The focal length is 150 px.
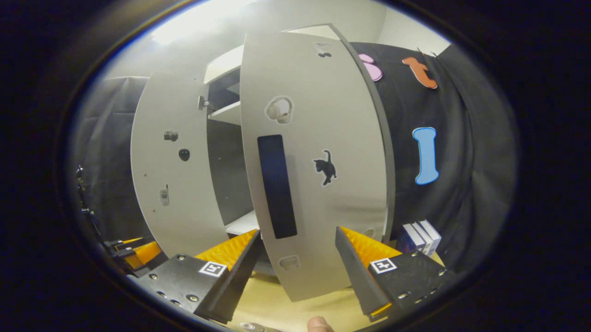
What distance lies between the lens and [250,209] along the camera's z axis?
60.7cm

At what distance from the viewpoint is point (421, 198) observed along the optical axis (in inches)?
21.18

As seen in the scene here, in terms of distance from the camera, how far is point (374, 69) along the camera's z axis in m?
0.521

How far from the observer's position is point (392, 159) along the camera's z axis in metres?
0.259

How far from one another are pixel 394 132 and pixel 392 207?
469 millimetres

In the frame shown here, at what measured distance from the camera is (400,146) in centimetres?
55.2

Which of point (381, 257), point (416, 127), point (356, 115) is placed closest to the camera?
point (381, 257)

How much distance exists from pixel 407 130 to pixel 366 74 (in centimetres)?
45.6

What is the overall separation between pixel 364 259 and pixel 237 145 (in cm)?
59.7

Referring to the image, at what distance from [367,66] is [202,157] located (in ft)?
2.902

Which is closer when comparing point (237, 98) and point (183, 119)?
point (183, 119)

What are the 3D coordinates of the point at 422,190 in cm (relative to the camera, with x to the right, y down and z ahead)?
(62.5, 12.2, 53.5)

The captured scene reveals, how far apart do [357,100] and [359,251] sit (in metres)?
0.271

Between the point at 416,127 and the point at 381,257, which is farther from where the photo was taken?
the point at 416,127

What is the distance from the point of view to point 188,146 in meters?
0.340

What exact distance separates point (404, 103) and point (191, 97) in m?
0.880

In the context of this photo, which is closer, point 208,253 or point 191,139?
point 208,253

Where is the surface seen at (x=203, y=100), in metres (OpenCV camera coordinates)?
(-0.317, -0.265, 0.382)

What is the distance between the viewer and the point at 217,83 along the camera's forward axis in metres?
0.404

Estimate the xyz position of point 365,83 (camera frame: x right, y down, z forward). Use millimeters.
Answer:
(151, -213, 246)

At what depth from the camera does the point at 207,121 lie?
418mm

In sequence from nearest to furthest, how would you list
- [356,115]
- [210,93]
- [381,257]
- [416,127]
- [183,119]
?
1. [381,257]
2. [356,115]
3. [183,119]
4. [210,93]
5. [416,127]

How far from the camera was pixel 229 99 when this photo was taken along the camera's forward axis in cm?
50.3
